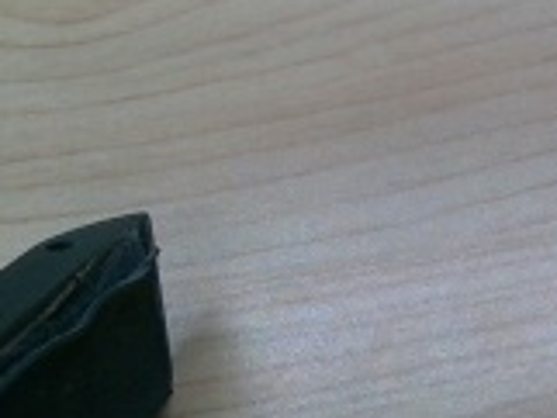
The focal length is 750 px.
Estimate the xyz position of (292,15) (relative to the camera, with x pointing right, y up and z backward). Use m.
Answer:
(0.003, 0.031, -0.126)

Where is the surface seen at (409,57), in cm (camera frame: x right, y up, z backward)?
(2.1, 2.4, -11.8)

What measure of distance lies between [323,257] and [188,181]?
0.02 meters

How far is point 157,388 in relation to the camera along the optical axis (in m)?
0.10

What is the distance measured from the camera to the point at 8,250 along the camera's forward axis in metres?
0.12

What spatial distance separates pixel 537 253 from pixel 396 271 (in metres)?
0.02

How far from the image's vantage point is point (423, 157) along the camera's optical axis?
110 mm

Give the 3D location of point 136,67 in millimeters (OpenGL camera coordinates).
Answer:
(-21, 22, -127)

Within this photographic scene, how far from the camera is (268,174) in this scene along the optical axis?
0.374ft

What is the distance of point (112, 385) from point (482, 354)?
46mm

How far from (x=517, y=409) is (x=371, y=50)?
6.0 centimetres

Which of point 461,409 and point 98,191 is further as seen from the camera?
point 98,191

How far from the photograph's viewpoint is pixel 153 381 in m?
0.09

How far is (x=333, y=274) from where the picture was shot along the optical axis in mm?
105

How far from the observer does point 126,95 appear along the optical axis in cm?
12.5

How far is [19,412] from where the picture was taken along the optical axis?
0.07m

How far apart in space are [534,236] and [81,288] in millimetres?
59

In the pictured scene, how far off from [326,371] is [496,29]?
0.06 metres

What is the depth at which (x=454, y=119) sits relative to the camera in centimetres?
11.2
